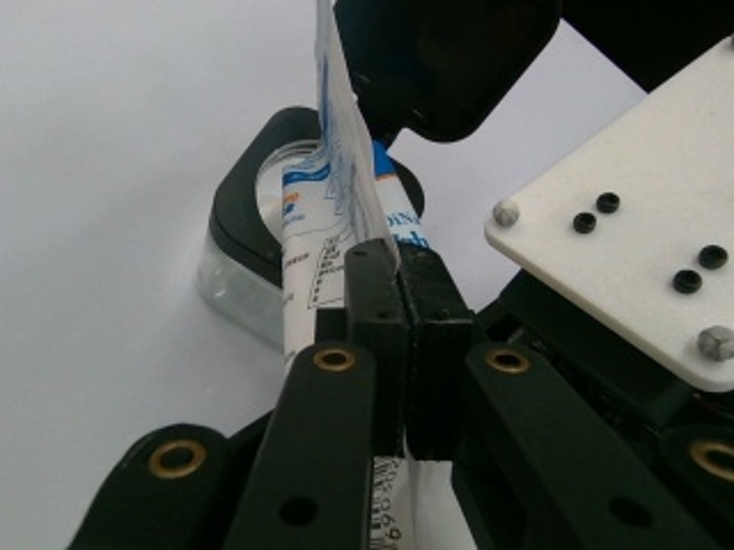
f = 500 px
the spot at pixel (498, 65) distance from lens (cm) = 18.4
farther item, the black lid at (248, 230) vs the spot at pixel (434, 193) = spot at pixel (434, 193)
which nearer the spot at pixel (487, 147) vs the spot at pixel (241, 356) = spot at pixel (241, 356)
